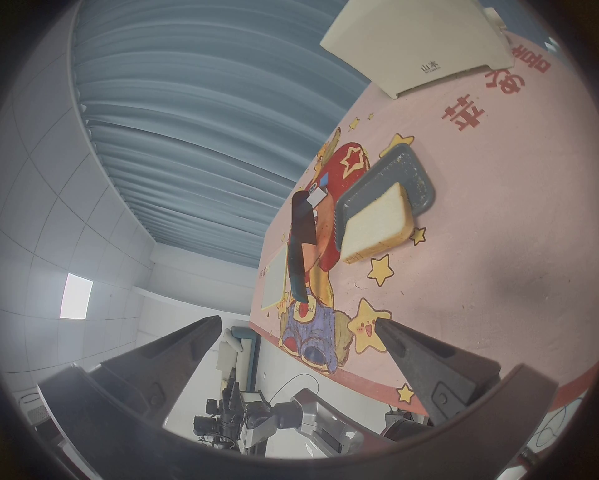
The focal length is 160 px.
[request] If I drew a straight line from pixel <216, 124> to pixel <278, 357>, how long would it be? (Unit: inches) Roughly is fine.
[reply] I'd say 117 inches.
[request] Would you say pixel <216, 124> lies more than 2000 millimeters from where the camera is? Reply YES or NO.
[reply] NO
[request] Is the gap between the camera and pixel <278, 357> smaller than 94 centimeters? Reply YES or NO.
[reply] NO
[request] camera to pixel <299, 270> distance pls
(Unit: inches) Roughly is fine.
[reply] Pixel <299, 270> sits about 11 inches away.
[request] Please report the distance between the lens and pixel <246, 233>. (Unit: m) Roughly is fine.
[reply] Estimated at 2.28 meters.
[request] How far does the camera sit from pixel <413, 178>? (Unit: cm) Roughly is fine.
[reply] It's about 15 centimeters away.
